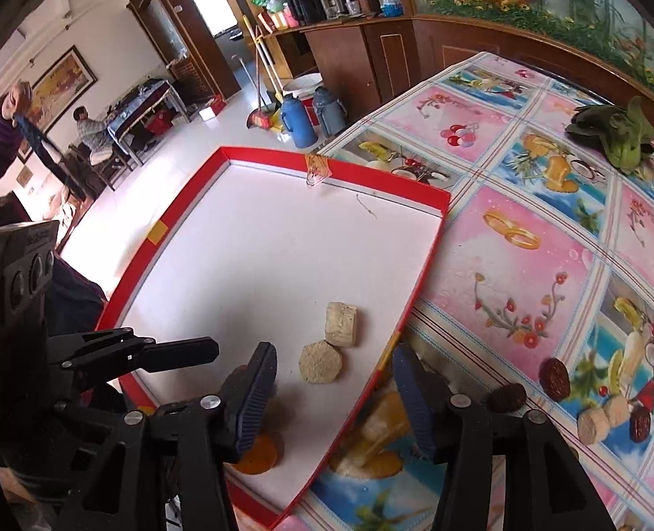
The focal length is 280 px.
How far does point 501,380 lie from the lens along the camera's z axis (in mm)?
138

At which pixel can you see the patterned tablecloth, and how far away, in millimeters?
(549, 238), 172 millimeters

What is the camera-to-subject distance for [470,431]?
0.190 feet

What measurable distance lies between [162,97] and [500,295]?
3680 mm

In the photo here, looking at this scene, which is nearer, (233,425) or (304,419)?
(233,425)

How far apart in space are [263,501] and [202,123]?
3.476m

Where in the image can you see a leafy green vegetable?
(617, 136)

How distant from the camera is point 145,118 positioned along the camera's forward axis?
284.9cm

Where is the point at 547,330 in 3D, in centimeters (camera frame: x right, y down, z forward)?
(15.3, 4.3, 14.2)

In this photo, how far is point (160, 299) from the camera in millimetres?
239

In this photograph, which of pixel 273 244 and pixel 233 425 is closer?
pixel 233 425

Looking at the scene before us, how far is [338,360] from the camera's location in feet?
0.515

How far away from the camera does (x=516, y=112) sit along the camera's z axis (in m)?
0.260

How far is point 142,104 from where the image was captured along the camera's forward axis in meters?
2.244

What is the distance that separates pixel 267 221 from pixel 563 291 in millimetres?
258

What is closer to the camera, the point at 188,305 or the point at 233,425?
the point at 233,425

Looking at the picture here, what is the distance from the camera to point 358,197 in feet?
0.775

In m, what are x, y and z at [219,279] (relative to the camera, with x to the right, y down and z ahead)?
(-0.094, 0.012, 0.229)

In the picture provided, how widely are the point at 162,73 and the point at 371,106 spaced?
3945 millimetres
